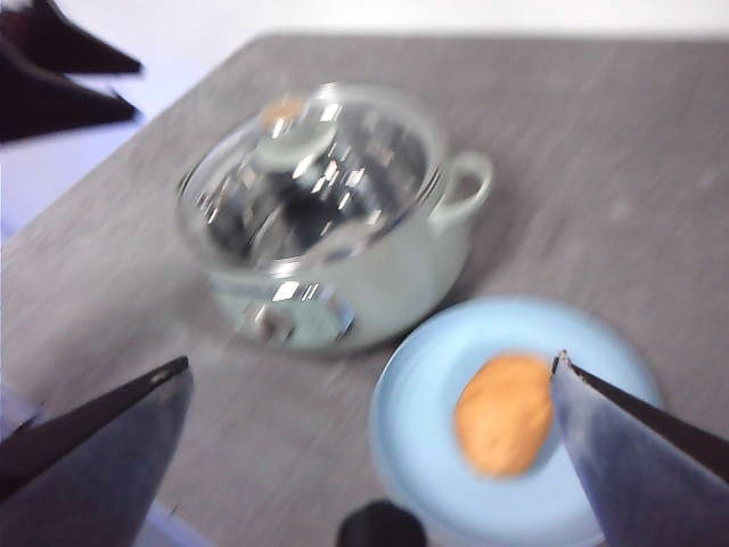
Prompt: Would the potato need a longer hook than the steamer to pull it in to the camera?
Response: no

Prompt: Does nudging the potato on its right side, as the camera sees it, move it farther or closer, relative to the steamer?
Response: closer

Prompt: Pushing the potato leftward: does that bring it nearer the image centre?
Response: yes

